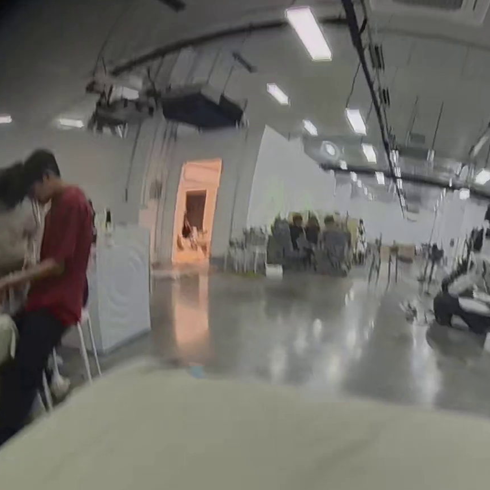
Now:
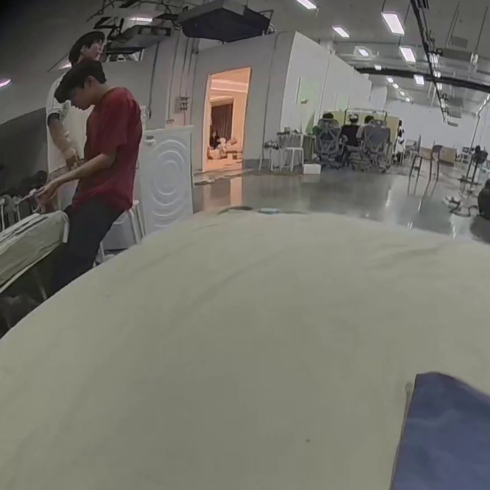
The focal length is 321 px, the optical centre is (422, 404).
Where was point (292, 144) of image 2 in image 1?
[256, 245]
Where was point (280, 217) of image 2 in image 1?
[203, 386]
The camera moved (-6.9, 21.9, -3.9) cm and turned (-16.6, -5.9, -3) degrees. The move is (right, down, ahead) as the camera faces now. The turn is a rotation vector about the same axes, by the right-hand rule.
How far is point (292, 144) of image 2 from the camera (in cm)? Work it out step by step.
In image 1: (256, 245)
Lens distortion: too large to triangulate
Depth by eye ≈ 440.7 cm
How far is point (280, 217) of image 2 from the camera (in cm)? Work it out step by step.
In image 1: (203, 386)
Lens distortion: too large to triangulate
Depth by eye ≈ 65.7 cm
